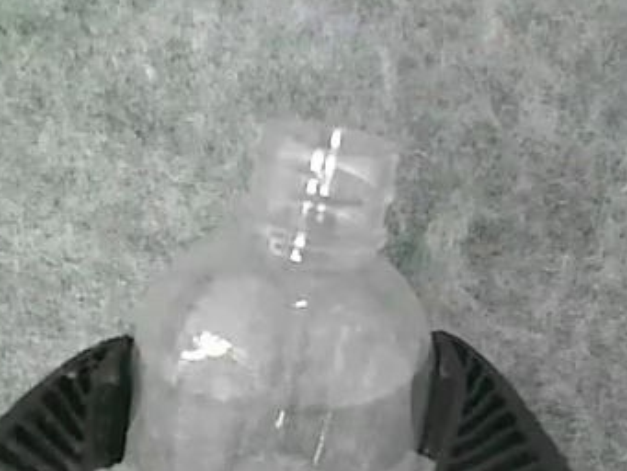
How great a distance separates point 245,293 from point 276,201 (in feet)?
0.06

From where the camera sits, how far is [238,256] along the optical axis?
138mm

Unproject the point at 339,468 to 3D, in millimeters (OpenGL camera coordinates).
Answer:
(4, -37, -132)

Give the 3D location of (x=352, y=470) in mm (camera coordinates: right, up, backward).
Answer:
(6, -37, -132)

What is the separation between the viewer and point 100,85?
0.506ft

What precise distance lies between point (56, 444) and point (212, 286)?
0.128 ft

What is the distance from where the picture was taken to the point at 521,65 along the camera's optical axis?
0.527 feet

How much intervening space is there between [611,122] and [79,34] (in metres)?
0.10

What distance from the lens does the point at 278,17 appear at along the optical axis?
15.7cm

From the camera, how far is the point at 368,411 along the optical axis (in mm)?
129

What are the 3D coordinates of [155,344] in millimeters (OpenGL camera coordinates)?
(-25, -18, -132)

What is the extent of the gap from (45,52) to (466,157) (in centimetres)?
8.2

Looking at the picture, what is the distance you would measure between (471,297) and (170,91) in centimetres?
6.9

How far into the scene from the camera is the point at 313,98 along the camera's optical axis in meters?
0.16

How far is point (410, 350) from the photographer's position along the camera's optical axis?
13.2cm

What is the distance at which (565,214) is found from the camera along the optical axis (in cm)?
16.2

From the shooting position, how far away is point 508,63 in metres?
0.16

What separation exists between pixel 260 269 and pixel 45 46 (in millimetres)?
61
